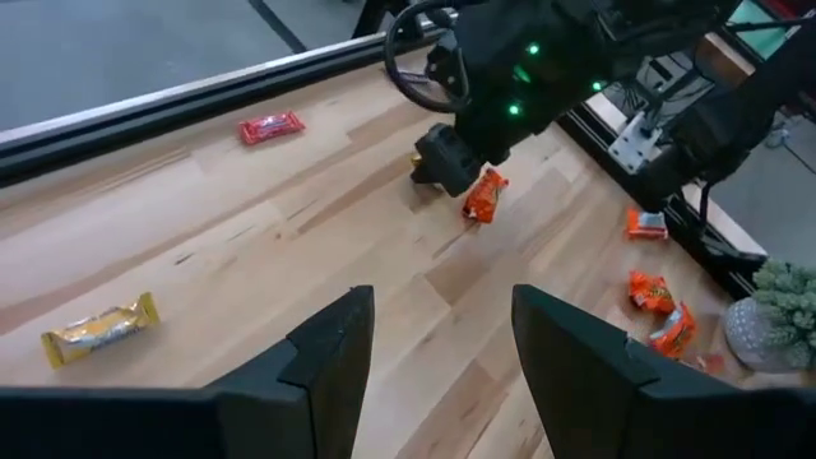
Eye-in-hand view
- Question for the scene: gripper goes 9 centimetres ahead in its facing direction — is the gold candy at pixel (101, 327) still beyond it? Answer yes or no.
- Yes
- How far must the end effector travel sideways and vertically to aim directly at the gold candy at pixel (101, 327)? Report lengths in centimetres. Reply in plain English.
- Translate 20.2 centimetres left and 8.5 centimetres down.
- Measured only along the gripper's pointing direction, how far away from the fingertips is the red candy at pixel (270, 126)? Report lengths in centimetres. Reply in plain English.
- It's 30.5 centimetres.
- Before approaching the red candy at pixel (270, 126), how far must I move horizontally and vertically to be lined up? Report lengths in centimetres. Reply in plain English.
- 14.4 centimetres left and 1.7 centimetres up should do it.
